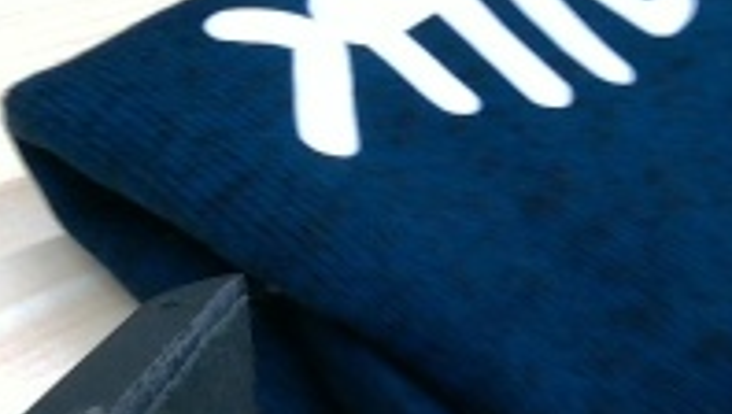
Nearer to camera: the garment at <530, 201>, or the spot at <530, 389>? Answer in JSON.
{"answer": "spot at <530, 389>"}
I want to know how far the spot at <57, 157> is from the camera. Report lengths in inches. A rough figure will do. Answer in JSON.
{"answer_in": 6}
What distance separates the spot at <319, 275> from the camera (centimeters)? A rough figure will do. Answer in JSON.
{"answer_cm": 12}
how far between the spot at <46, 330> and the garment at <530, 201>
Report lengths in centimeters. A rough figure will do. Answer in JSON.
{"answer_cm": 9}
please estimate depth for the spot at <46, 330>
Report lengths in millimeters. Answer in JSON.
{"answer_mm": 154}
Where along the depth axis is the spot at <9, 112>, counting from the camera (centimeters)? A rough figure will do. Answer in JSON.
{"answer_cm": 14}
